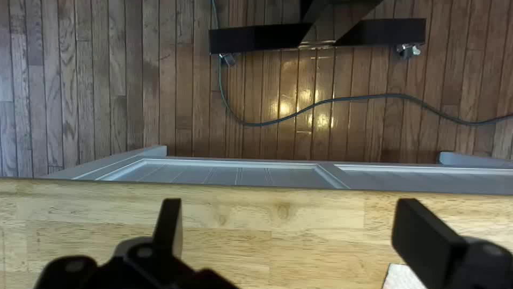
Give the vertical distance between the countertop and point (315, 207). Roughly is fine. ~0 cm
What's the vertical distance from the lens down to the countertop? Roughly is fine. ~43 cm
